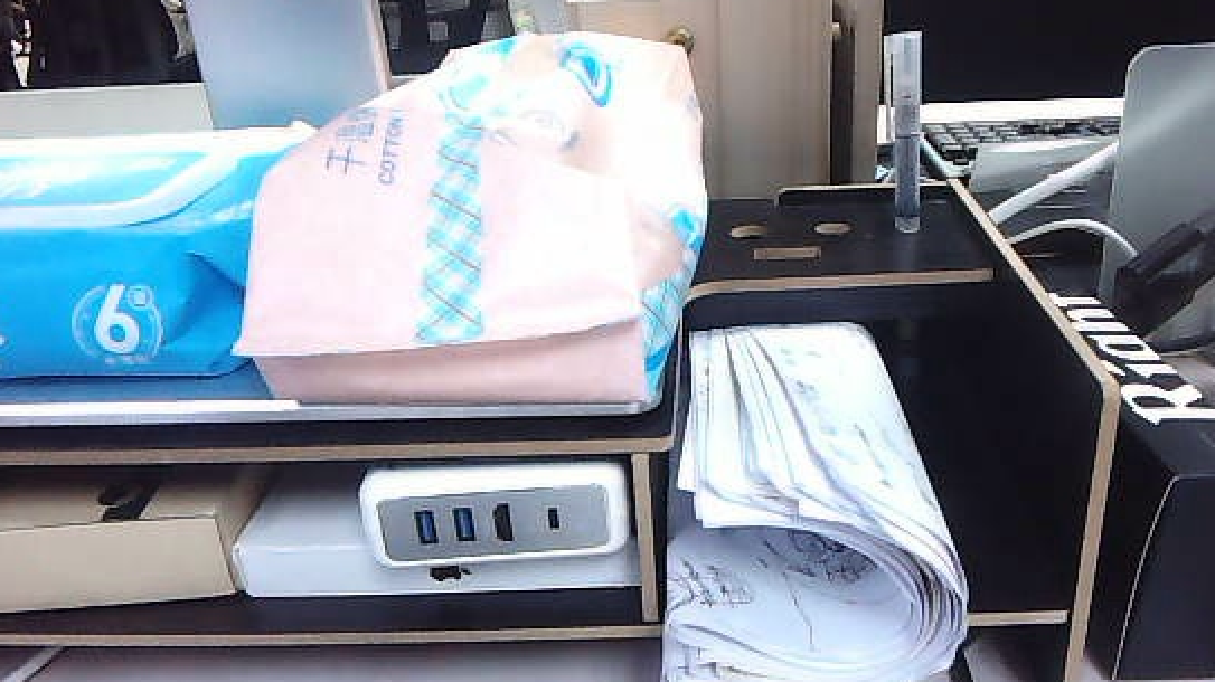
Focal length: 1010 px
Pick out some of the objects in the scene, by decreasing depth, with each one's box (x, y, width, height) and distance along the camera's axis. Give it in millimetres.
- gray marker pen: [884, 31, 38, 202]; 388 mm
- white box: [233, 465, 407, 132]; 326 mm
- pink tissue package: [235, 34, 472, 371]; 273 mm

